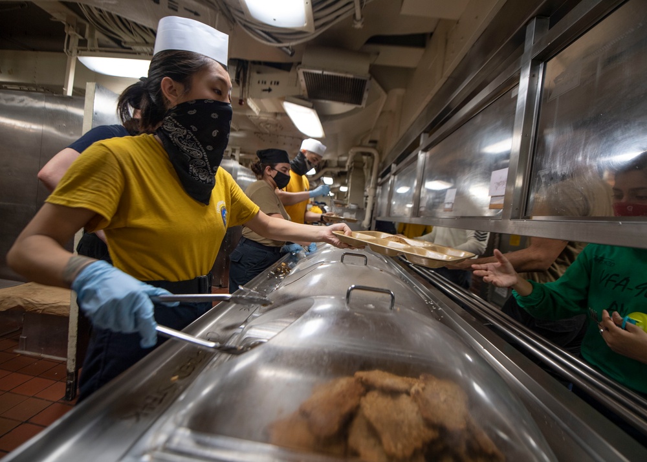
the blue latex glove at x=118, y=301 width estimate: 9 centimeters
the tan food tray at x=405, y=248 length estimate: 41 centimeters
